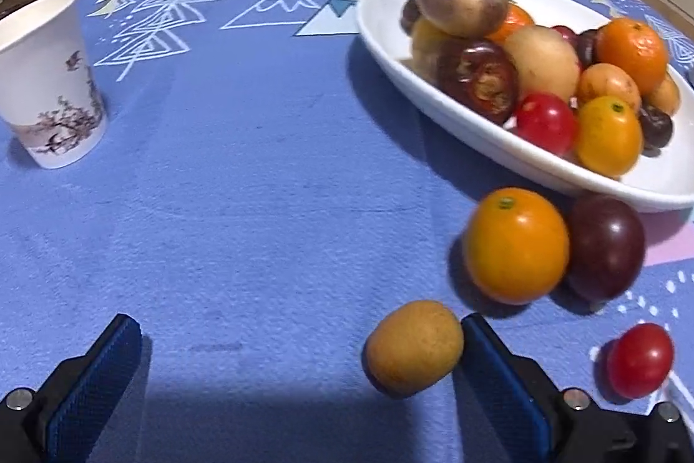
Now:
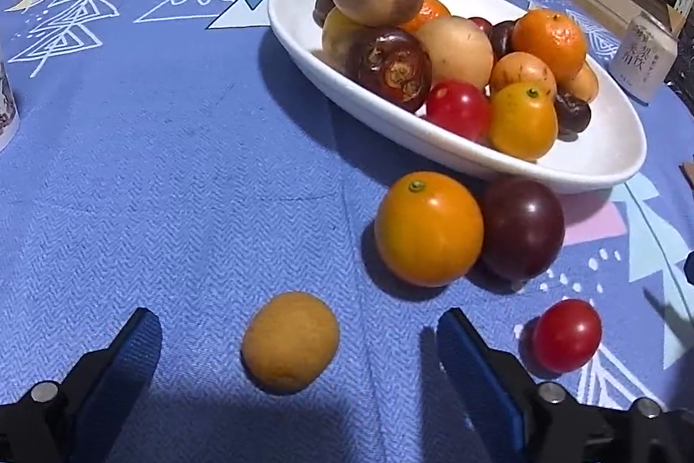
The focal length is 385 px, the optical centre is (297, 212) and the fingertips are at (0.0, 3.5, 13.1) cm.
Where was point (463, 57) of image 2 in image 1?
[549, 69]
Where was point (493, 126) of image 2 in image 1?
[580, 141]
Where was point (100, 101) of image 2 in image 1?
[189, 107]
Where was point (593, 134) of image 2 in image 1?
[675, 150]
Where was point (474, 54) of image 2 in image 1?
[559, 65]
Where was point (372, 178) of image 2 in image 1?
[460, 191]
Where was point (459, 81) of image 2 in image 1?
[546, 94]
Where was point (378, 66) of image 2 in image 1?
[468, 78]
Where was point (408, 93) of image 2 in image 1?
[497, 106]
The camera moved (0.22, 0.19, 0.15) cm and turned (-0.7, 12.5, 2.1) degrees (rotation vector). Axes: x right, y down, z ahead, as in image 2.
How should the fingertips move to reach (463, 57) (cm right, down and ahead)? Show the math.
Same point in image 1: (549, 69)
Lens distortion: too large to triangulate
Estimated depth: about 16.4 cm
Right of the camera: about 8.1 cm
Down from the camera: about -7.5 cm
From the fingertips = (right, down, depth) - fingertips = (8.1, -7.5, 16.4) - (0.0, 3.5, 13.1) = (8.1, -11.0, 3.3) cm
If I closed now, would that point be between the fingertips? no
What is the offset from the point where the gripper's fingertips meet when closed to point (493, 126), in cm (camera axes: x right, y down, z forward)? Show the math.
Same point in image 1: (580, 141)
Lens distortion: too large to triangulate
Estimated depth: about 15.9 cm
Right of the camera: about 9.1 cm
Down from the camera: about -4.0 cm
From the fingertips = (right, down, depth) - fingertips = (9.1, -4.0, 15.9) - (0.0, 3.5, 13.1) = (9.1, -7.5, 2.8) cm
If I closed now, would that point be between the fingertips? no
